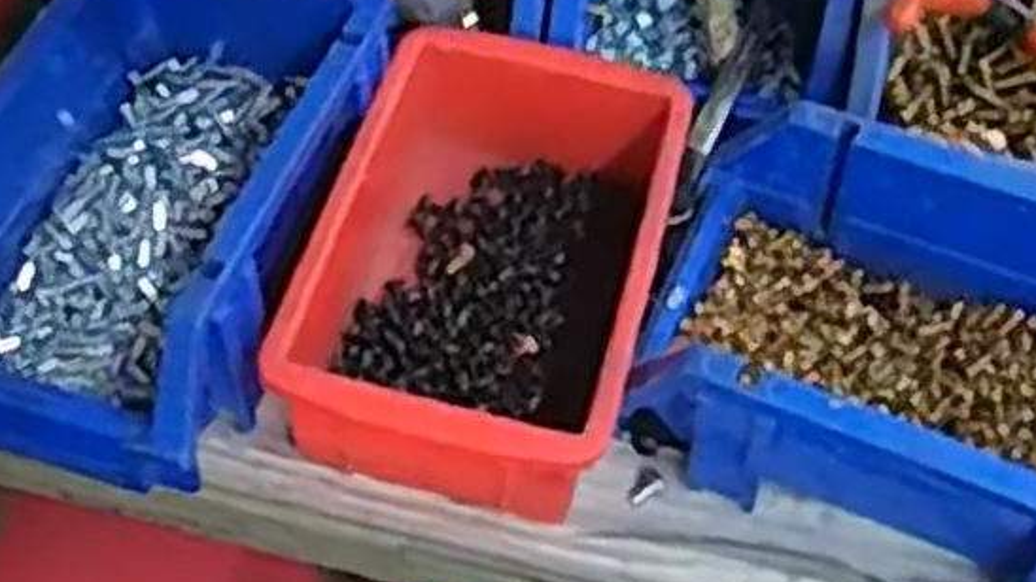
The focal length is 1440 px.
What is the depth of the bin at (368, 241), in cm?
44.6
